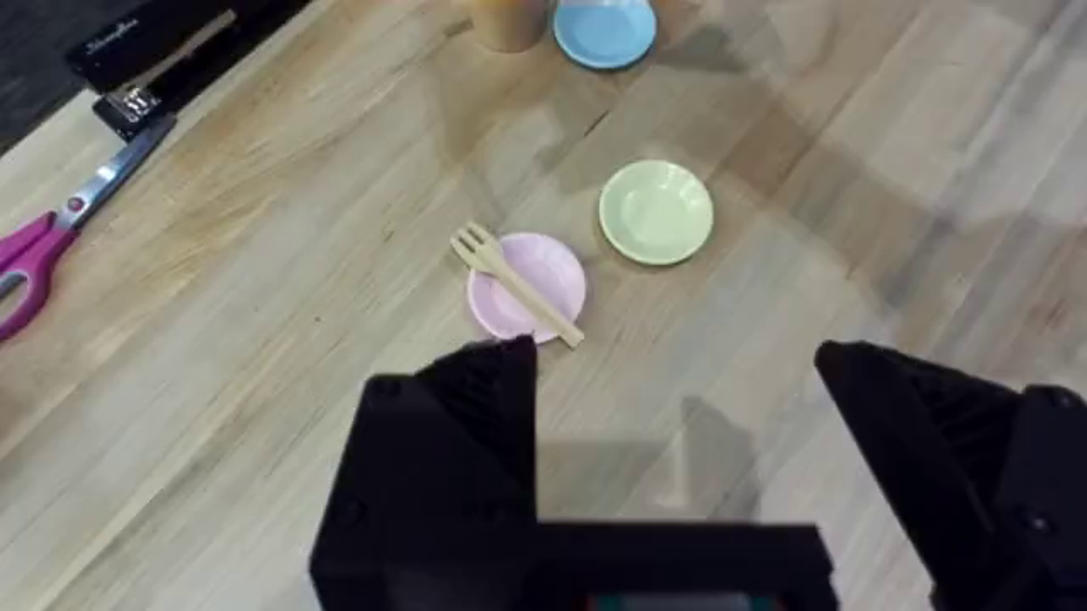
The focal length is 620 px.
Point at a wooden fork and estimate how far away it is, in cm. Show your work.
Location: (478, 246)
Edge pixels: (459, 229), (576, 345)
Span in pixels = √((576 − 459)² + (345 − 229)²) = 165 px
Real span ≈ 11.3 cm
Distance = focal length × real span / span in pixels = 620 × 11.3 / 165 = 42.5 cm
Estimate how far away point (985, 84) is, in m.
0.479
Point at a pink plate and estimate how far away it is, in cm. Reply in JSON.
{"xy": [540, 257], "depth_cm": 42.5}
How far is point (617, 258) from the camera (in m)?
0.432
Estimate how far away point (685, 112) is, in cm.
46.7
